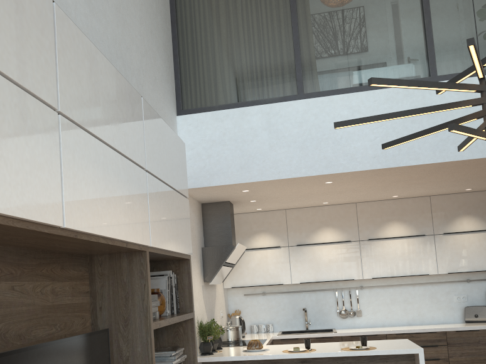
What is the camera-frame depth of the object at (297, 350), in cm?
501.4
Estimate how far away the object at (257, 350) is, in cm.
530.1
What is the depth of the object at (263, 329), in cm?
723.7
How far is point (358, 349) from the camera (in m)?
4.913
